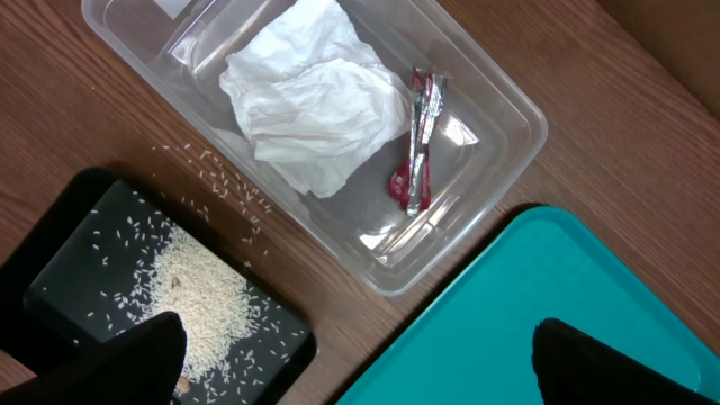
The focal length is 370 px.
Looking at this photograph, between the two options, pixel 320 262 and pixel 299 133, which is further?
pixel 320 262

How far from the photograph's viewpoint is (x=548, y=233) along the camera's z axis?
0.38m

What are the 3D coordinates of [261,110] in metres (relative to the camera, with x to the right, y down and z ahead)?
(-0.092, -0.085, 0.330)

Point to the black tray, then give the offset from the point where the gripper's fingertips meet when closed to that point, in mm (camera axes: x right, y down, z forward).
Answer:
(96, 179), offset (-249, -57, 244)

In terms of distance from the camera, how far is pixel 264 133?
315mm

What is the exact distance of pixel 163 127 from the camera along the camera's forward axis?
358 mm

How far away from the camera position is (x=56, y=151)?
354 millimetres

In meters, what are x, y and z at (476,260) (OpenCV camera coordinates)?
(0.115, 0.057, 0.370)

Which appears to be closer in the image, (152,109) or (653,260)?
(152,109)

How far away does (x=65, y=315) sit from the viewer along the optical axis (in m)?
0.36

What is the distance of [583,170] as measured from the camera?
15.19 inches

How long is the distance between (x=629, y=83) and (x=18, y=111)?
619 millimetres

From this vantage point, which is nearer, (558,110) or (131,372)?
(131,372)

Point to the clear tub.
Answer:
(530, 118)

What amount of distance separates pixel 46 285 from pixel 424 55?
17.15 inches

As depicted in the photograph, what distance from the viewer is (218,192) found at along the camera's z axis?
364mm

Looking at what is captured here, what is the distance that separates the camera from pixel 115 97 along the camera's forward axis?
35.5cm

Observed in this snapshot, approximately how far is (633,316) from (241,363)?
0.42 metres

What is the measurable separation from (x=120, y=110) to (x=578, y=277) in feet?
1.64
